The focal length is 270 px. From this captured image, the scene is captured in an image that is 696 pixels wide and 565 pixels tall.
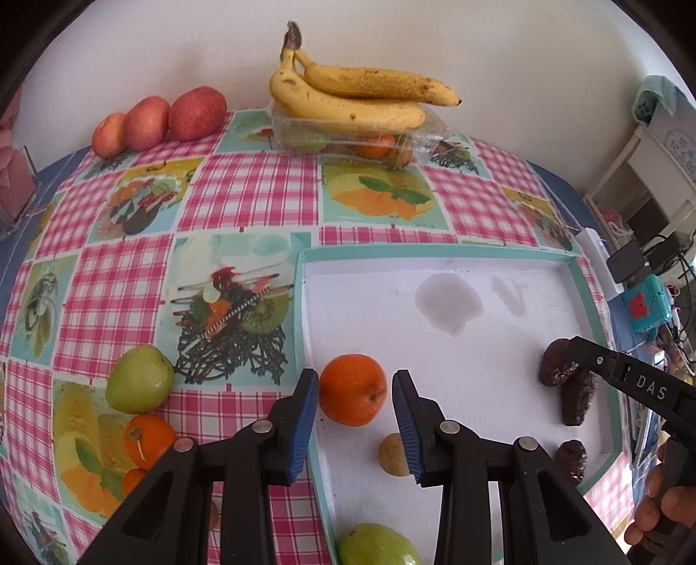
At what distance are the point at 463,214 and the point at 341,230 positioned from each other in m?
0.130

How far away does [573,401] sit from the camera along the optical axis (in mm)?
159

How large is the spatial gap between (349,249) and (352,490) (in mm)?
151

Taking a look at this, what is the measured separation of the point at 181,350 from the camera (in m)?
0.150

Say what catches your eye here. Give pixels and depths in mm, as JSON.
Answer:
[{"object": "table", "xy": [244, 195], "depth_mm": 206}, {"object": "green apple", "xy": [139, 379], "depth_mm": 108}]

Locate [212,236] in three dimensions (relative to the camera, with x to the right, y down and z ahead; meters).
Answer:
(-0.112, -0.056, 0.186)

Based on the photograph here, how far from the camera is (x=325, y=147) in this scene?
0.778 ft

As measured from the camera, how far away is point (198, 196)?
0.658ft

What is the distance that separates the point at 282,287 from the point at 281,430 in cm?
12.2

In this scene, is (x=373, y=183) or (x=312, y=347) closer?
(x=312, y=347)

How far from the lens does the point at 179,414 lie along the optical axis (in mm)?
133

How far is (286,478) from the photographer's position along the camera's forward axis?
0.205 feet

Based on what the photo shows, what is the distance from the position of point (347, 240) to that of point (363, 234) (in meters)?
0.015

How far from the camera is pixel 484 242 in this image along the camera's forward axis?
0.229m

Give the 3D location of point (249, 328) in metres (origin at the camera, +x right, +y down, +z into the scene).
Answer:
(-0.067, 0.015, 0.166)

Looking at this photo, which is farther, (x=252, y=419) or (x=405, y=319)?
(x=405, y=319)

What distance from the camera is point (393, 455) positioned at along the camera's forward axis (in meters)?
0.127
